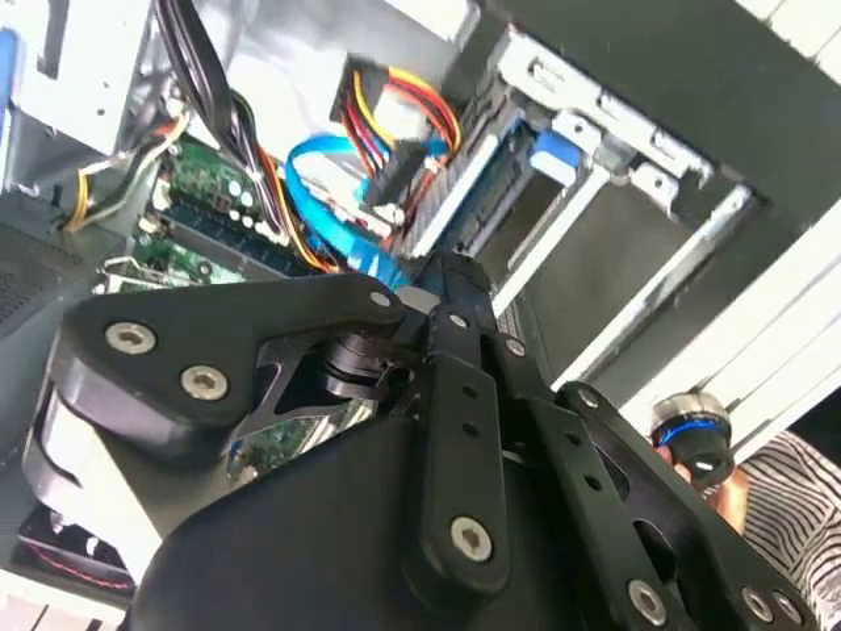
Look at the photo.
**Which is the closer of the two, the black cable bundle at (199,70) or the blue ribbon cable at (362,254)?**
the blue ribbon cable

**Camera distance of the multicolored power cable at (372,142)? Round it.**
18 cm

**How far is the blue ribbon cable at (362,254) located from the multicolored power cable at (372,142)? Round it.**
4 cm

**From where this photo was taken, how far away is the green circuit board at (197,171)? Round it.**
33 cm

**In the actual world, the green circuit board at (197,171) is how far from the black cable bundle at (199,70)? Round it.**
14 cm

